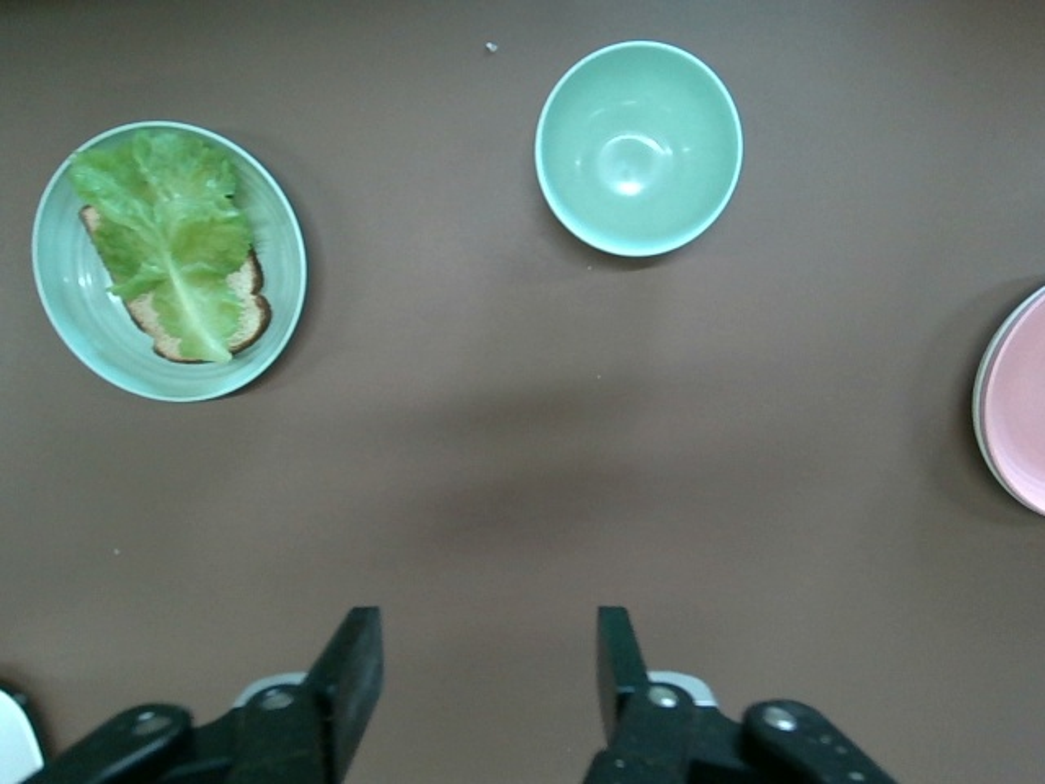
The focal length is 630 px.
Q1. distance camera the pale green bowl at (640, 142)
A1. 442 millimetres

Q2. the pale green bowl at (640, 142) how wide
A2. 133 millimetres

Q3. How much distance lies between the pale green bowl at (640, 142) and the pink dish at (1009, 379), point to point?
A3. 330 millimetres

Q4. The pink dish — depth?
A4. 473 millimetres

